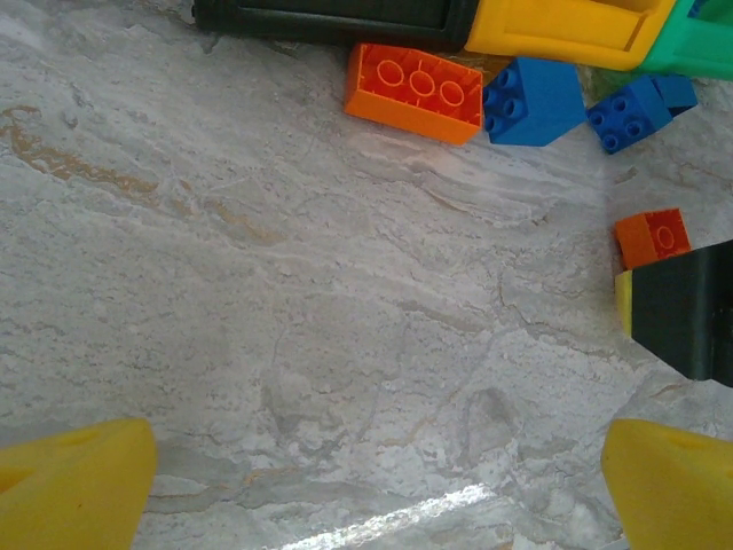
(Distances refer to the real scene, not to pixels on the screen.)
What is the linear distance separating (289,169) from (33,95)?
9.8 cm

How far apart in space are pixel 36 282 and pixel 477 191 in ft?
0.640

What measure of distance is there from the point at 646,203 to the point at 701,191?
5.9 centimetres

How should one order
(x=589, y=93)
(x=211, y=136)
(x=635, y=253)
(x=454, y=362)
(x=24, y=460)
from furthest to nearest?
(x=589, y=93), (x=635, y=253), (x=454, y=362), (x=211, y=136), (x=24, y=460)

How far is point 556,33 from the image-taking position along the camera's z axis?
0.221 meters

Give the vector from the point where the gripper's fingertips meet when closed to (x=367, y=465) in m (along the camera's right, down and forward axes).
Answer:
(-0.003, 0.044, 0.094)

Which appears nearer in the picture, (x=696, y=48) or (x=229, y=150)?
(x=229, y=150)

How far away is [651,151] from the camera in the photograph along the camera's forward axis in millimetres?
293

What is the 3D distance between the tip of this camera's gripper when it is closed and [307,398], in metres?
0.095

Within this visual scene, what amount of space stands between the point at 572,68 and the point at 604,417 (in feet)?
0.607

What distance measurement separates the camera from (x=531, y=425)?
0.220m

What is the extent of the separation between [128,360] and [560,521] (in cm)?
20.7

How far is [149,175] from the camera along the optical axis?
176 millimetres

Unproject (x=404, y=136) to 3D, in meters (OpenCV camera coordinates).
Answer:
(0.016, -0.069, 0.224)

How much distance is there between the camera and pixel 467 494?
0.201m

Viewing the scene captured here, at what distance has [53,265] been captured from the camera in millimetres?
159

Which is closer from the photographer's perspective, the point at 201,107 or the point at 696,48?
the point at 201,107

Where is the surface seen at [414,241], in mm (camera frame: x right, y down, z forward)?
(20, -16, 215)

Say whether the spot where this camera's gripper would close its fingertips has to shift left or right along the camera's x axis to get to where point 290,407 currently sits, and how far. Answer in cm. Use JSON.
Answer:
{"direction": "left", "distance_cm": 3.4}

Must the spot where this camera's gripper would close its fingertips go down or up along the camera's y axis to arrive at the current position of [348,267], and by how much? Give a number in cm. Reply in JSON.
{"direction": "up", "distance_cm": 3.9}

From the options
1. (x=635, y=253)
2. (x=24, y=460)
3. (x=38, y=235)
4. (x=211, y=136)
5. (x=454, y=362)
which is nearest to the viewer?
(x=24, y=460)

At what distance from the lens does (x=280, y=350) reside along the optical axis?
0.599ft

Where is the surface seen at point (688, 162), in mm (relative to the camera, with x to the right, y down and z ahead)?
(219, -78, 306)

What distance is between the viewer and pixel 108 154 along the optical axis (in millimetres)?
172

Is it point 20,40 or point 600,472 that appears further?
point 600,472

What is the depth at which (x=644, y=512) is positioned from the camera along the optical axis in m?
0.080

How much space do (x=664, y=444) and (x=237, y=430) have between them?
0.467 feet
